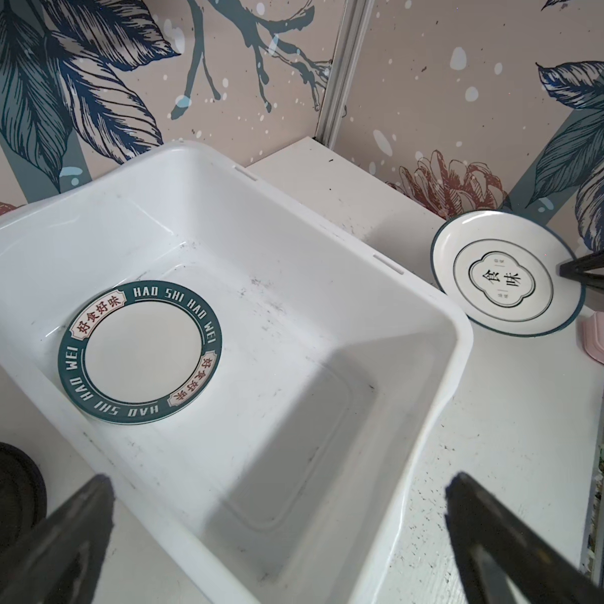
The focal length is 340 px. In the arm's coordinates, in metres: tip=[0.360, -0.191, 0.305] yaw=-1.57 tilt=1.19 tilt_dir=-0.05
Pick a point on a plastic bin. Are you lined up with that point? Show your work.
Plastic bin: at (347, 391)
Spot straight below the gripper: (233, 577)
Error right in the image ~ 0.131 m
Error up in the image ~ 0.178 m
Image right, in the arm's axes = (cos(yaw), sin(yaw)) = (cos(-1.57), sin(-1.57)) = (0.001, -1.000)
Image up, in the arm's axes = (-sin(yaw), cos(yaw)) = (1.000, 0.001)
Move = error right * image right + error up * image up = 0.131 * (0.001, -1.000) + 0.178 * (1.000, 0.001) = (0.178, -0.131) m
Target = tip + move = (0.360, -0.191) + (0.178, -0.131) = (0.538, -0.322) m
Distance to move = sqrt(0.178**2 + (-0.131)**2) = 0.221 m
Lined up (within 0.02 m)? 0.221 >= 0.02, so no
